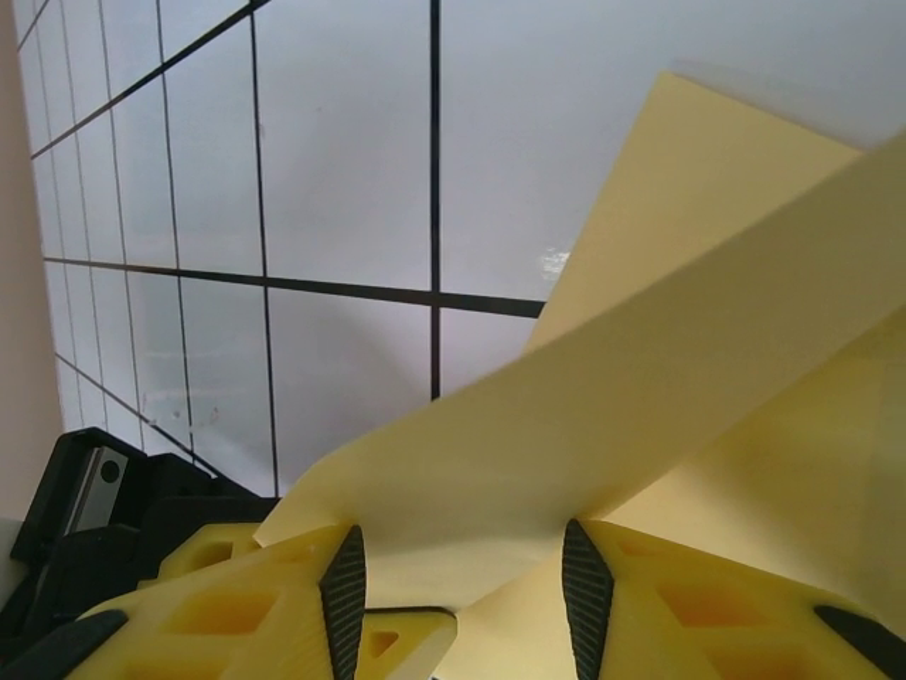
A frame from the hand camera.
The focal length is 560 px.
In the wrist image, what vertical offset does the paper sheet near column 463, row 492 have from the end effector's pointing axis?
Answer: 1.0 cm up
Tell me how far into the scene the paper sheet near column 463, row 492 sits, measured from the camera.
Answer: 9.2 cm
